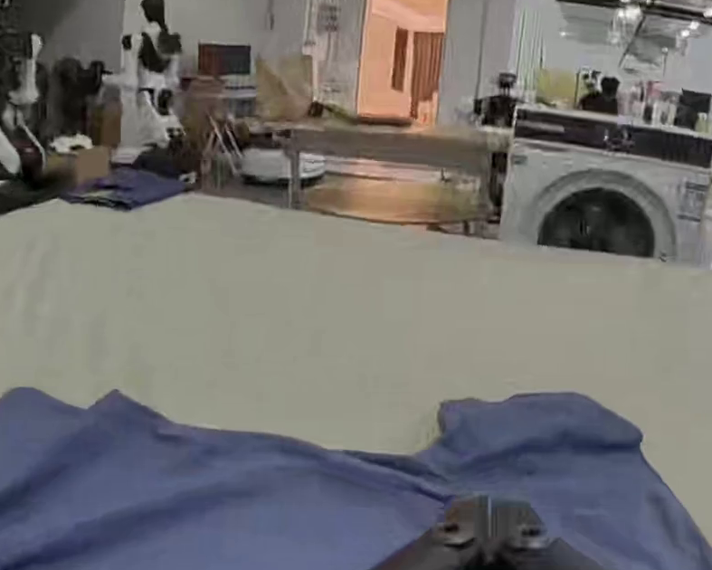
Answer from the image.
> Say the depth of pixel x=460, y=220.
1.74 m
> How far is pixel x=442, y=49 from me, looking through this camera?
5.93 m
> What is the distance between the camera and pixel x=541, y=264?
0.89 m
